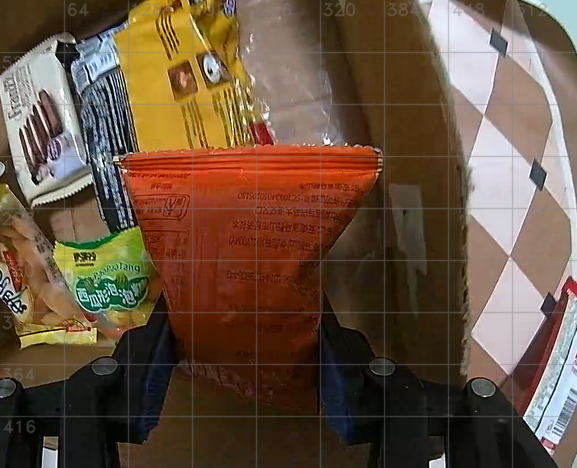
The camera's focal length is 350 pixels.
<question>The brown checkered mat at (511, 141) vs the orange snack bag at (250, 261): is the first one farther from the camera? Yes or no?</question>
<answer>yes</answer>
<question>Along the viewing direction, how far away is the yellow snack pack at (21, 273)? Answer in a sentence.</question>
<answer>I'd estimate 6.8 inches.</answer>
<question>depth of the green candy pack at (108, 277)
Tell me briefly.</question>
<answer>Somewhere near 6.3 inches.</answer>
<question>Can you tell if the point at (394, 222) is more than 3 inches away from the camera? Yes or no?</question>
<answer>yes</answer>
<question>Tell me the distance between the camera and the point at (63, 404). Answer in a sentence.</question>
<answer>That's 2.3 inches.</answer>
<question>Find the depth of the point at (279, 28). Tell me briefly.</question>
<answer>Depth: 6.8 inches.</answer>
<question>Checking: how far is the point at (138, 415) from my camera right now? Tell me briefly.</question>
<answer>Estimated at 2.6 inches.</answer>
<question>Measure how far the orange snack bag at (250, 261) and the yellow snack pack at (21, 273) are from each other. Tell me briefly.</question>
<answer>Around 7.1 inches, point to point.</answer>
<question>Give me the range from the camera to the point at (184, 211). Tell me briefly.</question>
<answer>Looks like 3.5 inches.</answer>
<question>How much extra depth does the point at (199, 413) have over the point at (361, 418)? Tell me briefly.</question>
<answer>2.4 inches.</answer>
